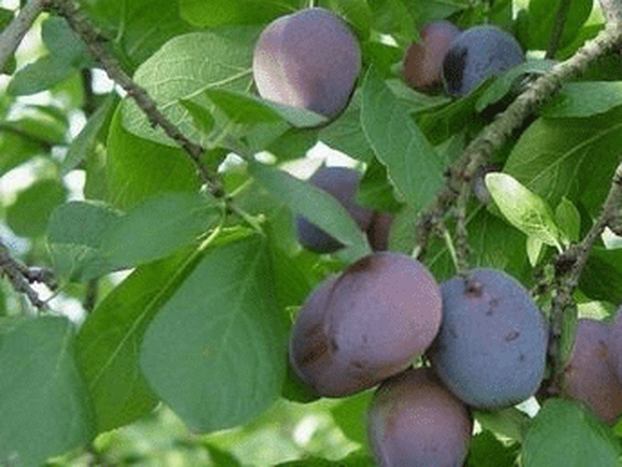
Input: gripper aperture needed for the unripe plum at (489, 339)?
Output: Close to 1.3 inches.
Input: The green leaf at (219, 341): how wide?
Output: Best guess: 1.5 inches.
